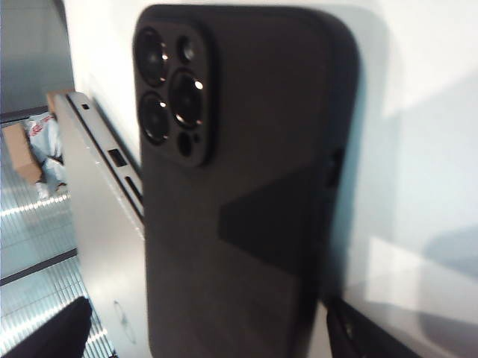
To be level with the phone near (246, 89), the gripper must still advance 2.2 cm.
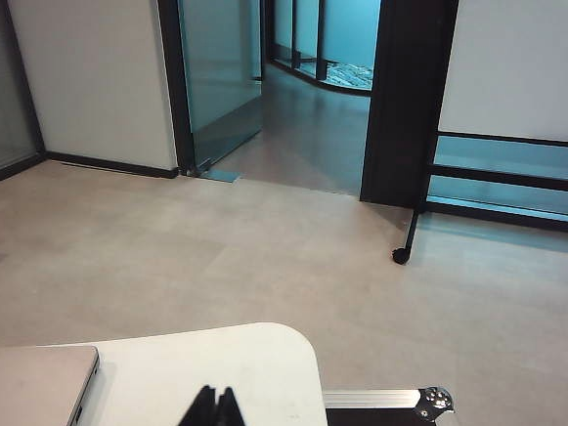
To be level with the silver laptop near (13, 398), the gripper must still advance 16.8 cm.
